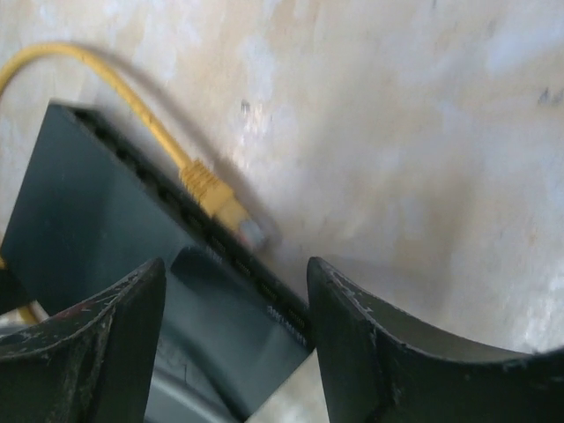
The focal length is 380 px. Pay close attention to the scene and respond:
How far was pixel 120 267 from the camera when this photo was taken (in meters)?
0.16

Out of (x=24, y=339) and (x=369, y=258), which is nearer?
(x=24, y=339)

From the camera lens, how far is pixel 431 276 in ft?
0.45

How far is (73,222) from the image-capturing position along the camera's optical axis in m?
0.17

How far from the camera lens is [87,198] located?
164 mm

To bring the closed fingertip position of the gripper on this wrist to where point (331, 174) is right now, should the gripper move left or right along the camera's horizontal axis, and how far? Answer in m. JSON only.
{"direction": "right", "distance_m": 0.036}

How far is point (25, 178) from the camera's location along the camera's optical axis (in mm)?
179

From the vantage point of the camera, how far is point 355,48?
0.14 meters

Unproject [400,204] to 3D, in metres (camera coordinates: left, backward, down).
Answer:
(-0.041, -0.136, -0.003)

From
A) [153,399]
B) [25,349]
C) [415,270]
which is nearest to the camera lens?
[25,349]

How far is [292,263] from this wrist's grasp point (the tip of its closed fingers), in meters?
0.02

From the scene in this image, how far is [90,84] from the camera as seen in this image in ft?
0.61

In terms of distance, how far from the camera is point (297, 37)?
0.14m

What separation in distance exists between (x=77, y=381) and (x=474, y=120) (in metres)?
0.13

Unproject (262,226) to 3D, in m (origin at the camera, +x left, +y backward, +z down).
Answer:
(0.009, -0.159, 0.006)

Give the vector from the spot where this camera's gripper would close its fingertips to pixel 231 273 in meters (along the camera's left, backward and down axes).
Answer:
(0.001, 0.007, 0.002)

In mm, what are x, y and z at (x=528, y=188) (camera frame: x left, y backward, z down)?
(-74, -121, -7)

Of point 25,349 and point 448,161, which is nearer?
point 25,349

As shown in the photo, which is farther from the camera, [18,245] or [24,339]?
[18,245]

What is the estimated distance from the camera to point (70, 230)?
17.1 cm

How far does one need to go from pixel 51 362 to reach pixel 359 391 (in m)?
0.06

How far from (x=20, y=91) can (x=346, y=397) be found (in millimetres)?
236

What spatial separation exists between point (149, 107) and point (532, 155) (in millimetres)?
150

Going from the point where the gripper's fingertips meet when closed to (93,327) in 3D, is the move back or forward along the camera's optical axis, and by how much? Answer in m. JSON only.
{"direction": "back", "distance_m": 0.070}

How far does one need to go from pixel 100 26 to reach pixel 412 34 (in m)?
0.14

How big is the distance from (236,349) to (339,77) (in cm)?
10.7

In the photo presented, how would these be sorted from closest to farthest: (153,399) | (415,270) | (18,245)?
(415,270), (153,399), (18,245)
